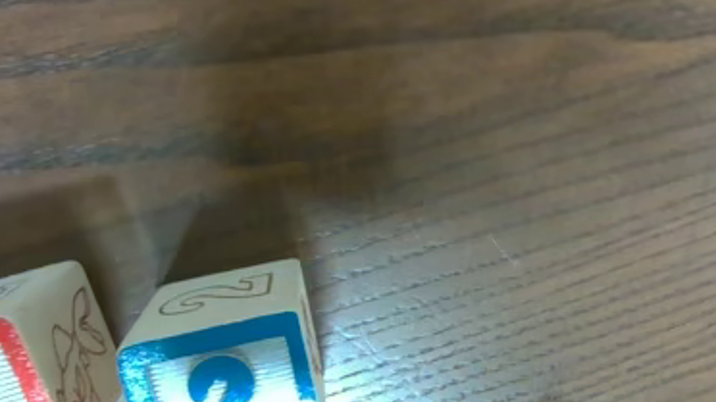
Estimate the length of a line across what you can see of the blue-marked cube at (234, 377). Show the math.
Physical span ≈ 3.0 cm
Opposite edges: (129, 400), (318, 360)
Span in the image = √((318 - 129)² + (400 - 360)²) = 193 px
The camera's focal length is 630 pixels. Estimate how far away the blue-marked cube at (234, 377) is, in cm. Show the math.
Depth = focal length · physical span / span in the image = 630 · 3.0 / 193 = 9.8 cm
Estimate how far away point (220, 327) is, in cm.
10.1
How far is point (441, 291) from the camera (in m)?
0.139
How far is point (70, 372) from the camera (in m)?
0.106
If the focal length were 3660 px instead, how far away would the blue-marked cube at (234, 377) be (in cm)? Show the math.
Depth = focal length · physical span / span in the image = 3660 · 3.0 / 193 = 56.9 cm
